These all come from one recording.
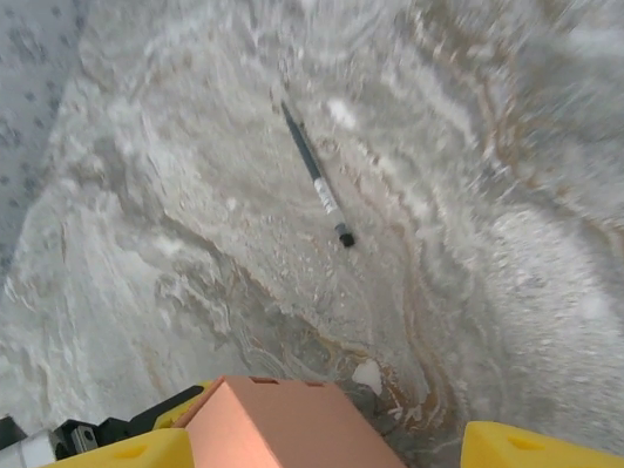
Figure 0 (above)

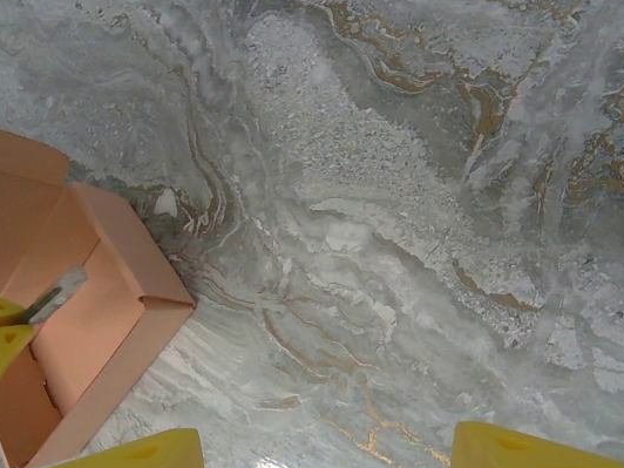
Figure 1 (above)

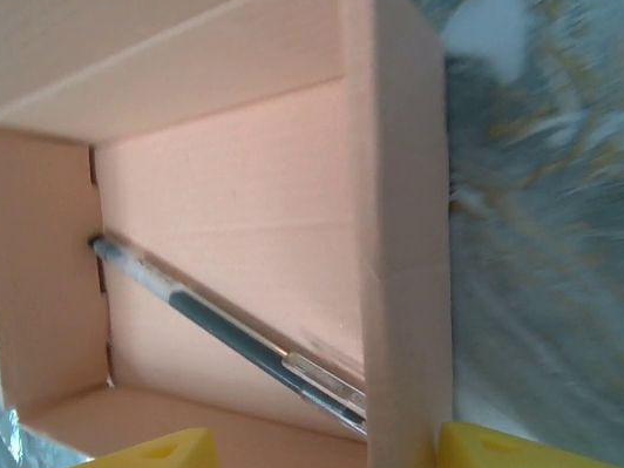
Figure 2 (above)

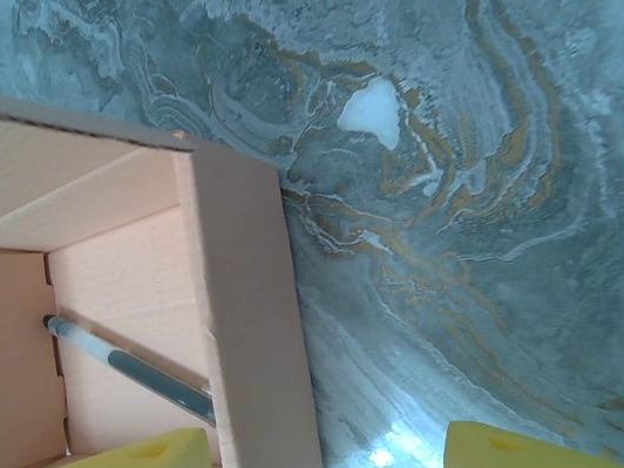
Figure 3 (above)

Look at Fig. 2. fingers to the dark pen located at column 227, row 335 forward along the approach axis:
2.2in
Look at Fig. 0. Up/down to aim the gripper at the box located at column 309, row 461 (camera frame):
Down
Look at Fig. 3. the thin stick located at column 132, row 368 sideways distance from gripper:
Left by 2.9in
